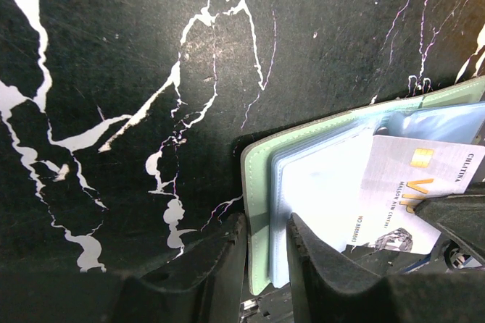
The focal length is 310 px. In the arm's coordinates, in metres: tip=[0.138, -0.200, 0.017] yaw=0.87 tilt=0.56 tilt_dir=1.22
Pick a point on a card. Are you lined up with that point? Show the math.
Card: pixel (418, 169)
Where the gripper would land: (264, 214)
Offset right in the picture ≈ 0.078 m
Offset up in the picture ≈ 0.010 m
Picture right, in the arm's axes = (cos(yaw), sin(yaw)) = (cos(0.87), sin(0.87)) = (0.645, 0.764)
Picture up, in the arm's axes = (-sin(yaw), cos(yaw)) = (-0.764, 0.645)
Move = offset right × picture right + offset up × picture up = 0.078 × (0.645, 0.764) + 0.010 × (-0.764, 0.645) = (0.043, 0.066) m
Goal = tip + move = (0.138, -0.200) + (0.043, 0.066) = (0.181, -0.134) m
Length of the move = √(0.043² + 0.066²) = 0.079 m
Lined up (within 0.02 m)? 0.079 ≥ 0.02, so no
